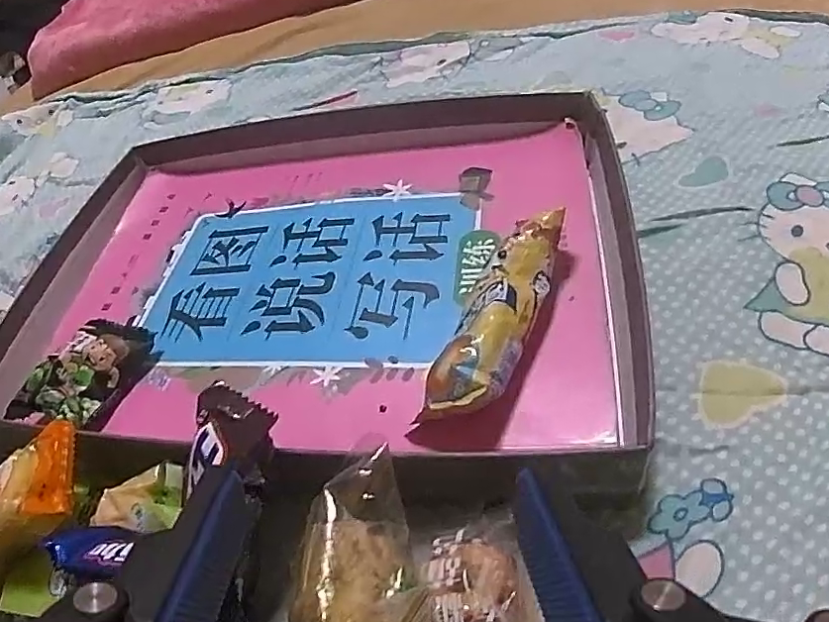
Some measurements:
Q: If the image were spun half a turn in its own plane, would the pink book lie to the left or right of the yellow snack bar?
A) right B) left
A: A) right
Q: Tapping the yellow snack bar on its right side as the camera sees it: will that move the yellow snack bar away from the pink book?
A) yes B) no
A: B) no
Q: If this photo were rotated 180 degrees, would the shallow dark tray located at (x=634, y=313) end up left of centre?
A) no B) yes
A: B) yes
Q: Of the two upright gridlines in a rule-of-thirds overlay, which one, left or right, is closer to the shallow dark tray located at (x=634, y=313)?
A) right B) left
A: A) right
